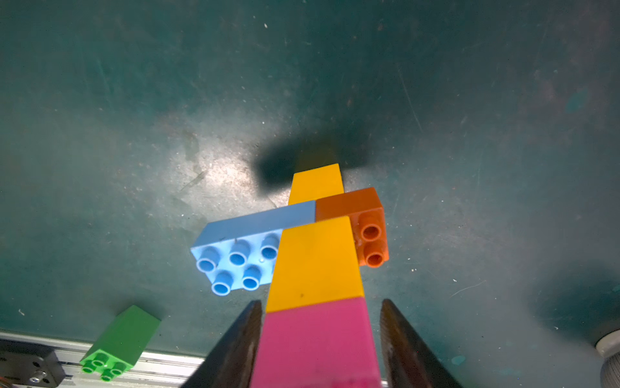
- Cropping steadily from the left border, which object starts losing pixels first: the loose green brick at (120, 339) or the blue bar?
- the loose green brick
- If the pink brick at (318, 342) were pushed directly away from the loose green brick at (120, 339), would it move to the left or right in the image?
- right
- With a horizontal ruler's zero at the left edge of the photo, which has the larger reading, the orange brick at (362, 218) or the blue bar?
- the orange brick
